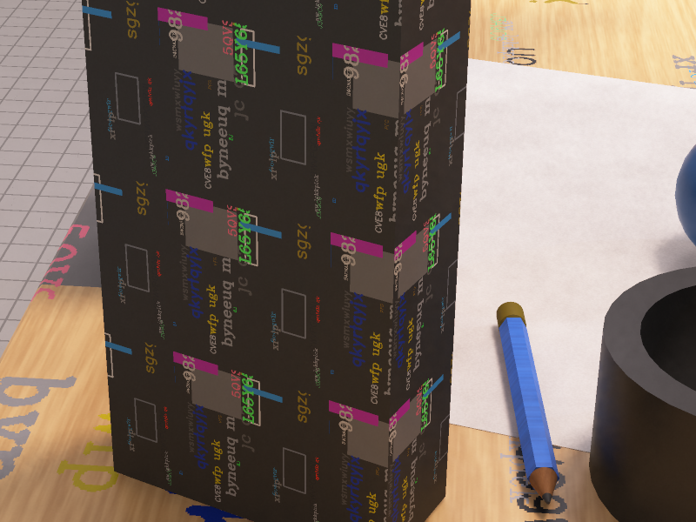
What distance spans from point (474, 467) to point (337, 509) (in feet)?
0.20

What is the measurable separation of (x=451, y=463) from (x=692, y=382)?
84 mm

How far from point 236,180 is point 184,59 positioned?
0.03m

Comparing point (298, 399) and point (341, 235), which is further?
point (298, 399)

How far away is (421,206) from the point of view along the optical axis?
0.40 m

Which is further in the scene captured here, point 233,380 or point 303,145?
point 233,380

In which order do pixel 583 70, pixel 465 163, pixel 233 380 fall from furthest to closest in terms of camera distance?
pixel 583 70 > pixel 465 163 > pixel 233 380

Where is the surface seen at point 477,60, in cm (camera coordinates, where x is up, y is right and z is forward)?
(10.1, 6.5, 79.2)

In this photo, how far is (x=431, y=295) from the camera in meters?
0.42

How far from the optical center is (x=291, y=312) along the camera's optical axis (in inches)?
16.32

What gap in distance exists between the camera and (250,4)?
1.249 ft

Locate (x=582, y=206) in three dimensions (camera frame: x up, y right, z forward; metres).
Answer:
(0.022, 0.096, 0.644)

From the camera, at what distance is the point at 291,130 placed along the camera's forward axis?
0.39 metres

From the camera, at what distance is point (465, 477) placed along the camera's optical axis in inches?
18.76

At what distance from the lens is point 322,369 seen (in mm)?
417

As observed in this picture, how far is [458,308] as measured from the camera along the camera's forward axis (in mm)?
568

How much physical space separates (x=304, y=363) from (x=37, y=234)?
2057 millimetres

